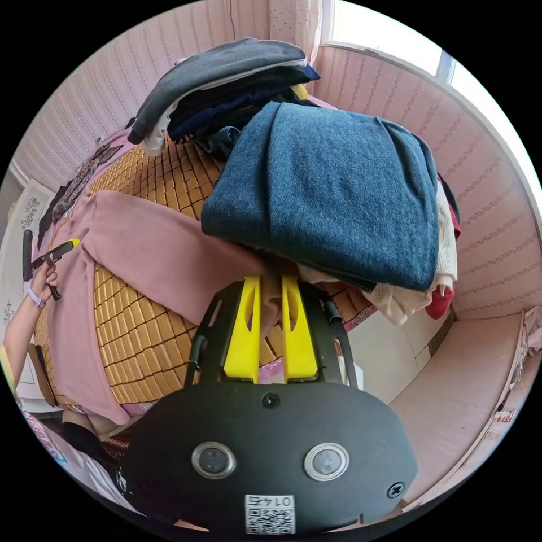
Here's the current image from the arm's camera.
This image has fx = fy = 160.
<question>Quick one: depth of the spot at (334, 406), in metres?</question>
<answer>0.04 m</answer>
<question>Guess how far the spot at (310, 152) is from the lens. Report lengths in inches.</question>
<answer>4 in</answer>
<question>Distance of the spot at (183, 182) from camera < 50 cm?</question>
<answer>yes</answer>
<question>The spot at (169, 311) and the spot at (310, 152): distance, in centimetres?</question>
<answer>25 cm</answer>
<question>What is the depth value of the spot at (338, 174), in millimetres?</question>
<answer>95 mm</answer>
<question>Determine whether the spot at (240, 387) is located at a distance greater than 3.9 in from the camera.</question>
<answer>no</answer>
